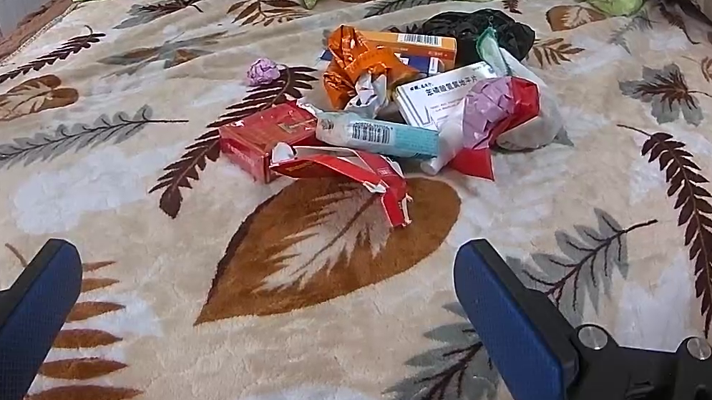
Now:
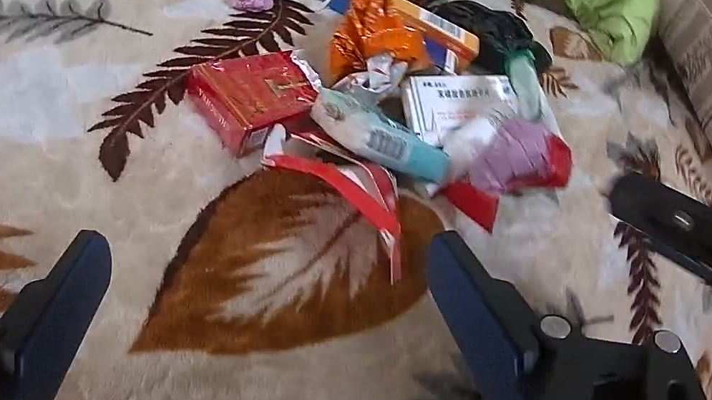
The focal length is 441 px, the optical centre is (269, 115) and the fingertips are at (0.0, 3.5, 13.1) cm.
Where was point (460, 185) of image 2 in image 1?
[459, 153]
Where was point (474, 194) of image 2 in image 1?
[469, 154]
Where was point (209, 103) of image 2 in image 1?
[238, 152]
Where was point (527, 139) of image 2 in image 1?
[489, 90]
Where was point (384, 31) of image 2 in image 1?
[359, 57]
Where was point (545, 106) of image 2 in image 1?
[517, 65]
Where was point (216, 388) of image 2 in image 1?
[266, 341]
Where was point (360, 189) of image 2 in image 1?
[355, 167]
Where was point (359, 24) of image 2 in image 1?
[340, 60]
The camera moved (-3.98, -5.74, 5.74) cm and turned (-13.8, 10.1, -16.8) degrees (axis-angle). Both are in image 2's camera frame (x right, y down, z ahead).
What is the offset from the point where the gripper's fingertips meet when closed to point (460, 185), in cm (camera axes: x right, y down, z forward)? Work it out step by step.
In image 1: (459, 153)
Lens distortion: large, but it has little effect on this depth
Corrected for the turn = (459, 153) rotated by (13.8, -10.1, 16.8) degrees = (370, 88)
Parallax in y = 88 - 185 = -97 px
Pixels from centre = 88 - 115 = -27 px
Depth = (focal length · move down - pixels from centre · move ahead) / parallax = (441 · (-5.74) - (-27) · 5.74) / (-97) = (-2531.34 - (-154.98)) / (-97) = -2376.36 / (-97) = 24.5 cm
Right of the camera ≈ 11.5 cm
Down from the camera ≈ 4.2 cm
From the fingertips = (right, down, depth) - fingertips = (11.5, 4.2, 24.5) - (0.0, 3.5, 13.1) = (11.5, 0.7, 11.4) cm
Between the fingers? no
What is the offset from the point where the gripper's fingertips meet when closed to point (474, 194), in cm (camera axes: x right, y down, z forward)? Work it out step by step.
In image 1: (469, 154)
Lens distortion: large, but it has little effect on this depth
Corrected for the turn = (469, 154) rotated by (13.8, -10.1, 16.8) degrees = (378, 91)
Parallax in y = 91 - 194 = -103 px
Pixels from centre = 91 - 115 = -24 px
Depth = (focal length · move down - pixels from centre · move ahead) / parallax = (441 · (-5.74) - (-24) · 5.74) / (-103) = (-2531.34 - (-137.76)) / (-103) = -2393.58 / (-103) = 23.2 cm
Right of the camera ≈ 11.9 cm
Down from the camera ≈ 4.6 cm
From the fingertips = (right, down, depth) - fingertips = (11.9, 4.6, 23.2) - (0.0, 3.5, 13.1) = (11.9, 1.1, 10.1) cm
Between the fingers? no
